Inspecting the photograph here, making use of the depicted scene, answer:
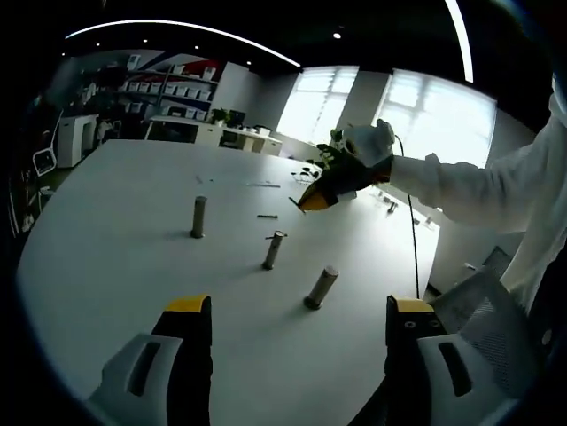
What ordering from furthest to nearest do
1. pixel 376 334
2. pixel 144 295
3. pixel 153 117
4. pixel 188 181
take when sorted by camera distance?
pixel 153 117 → pixel 188 181 → pixel 376 334 → pixel 144 295

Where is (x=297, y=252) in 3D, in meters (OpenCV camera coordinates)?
(0.004, 0.066, 0.344)

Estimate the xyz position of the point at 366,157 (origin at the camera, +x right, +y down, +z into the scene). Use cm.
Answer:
(10.7, -8.9, 26.0)

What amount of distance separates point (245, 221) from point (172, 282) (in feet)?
0.700

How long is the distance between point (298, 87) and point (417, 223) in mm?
4203

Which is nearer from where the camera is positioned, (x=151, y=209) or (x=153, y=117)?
(x=151, y=209)

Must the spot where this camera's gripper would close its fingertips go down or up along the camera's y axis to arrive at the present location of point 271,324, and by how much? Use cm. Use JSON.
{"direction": "down", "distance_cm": 6.6}

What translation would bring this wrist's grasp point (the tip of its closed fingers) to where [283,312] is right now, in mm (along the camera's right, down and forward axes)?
(-18, 61, 97)

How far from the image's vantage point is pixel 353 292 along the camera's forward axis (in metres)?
0.291

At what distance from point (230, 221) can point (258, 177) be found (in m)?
0.376

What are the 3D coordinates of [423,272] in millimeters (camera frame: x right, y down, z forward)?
(379, 166, 446)

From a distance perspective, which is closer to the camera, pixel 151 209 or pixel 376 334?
pixel 376 334

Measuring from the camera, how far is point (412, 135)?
2.090 m

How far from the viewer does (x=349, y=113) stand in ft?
8.907

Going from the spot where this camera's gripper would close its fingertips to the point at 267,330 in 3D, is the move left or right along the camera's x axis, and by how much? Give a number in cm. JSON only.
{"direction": "left", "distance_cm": 3.4}

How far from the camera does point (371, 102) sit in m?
2.407

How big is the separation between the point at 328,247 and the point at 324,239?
32 millimetres

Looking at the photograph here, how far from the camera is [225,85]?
4.184 metres

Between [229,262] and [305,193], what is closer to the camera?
[229,262]

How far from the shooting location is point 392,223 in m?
0.816

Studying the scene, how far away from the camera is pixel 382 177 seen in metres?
0.286

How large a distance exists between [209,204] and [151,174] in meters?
0.233

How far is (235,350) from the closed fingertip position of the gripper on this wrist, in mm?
103

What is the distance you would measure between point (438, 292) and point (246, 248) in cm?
262.1

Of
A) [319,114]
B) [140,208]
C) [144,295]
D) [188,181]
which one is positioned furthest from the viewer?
[319,114]

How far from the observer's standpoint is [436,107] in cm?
174.3

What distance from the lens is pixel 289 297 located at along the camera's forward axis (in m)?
0.240
